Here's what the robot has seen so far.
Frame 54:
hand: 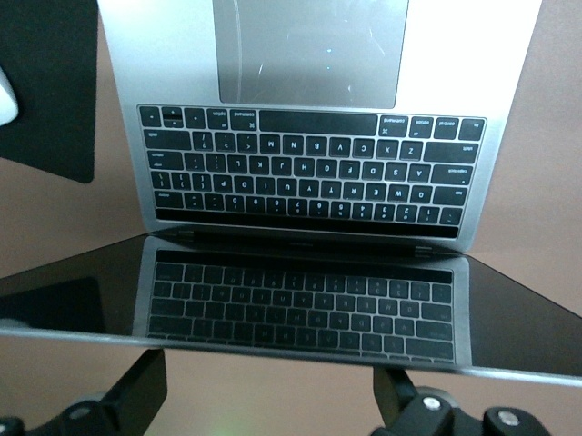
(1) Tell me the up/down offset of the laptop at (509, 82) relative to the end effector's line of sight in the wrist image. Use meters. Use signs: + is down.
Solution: -0.154
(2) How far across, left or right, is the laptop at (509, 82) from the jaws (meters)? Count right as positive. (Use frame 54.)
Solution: 0.164
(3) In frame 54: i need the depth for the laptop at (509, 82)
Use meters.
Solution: 0.250
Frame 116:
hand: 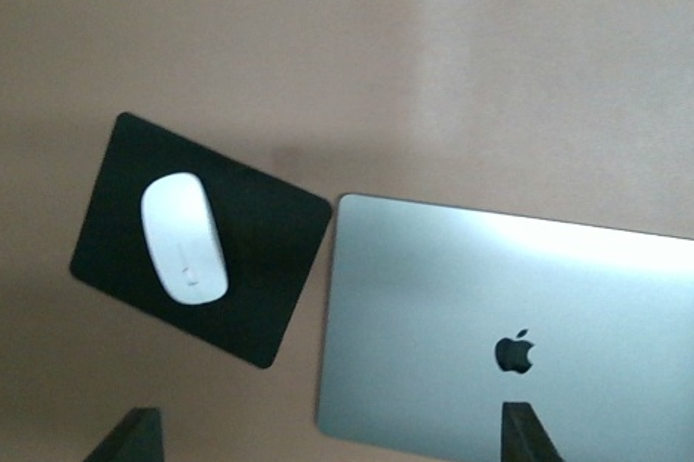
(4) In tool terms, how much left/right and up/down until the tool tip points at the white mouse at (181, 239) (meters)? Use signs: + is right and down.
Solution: (-0.146, -0.002)
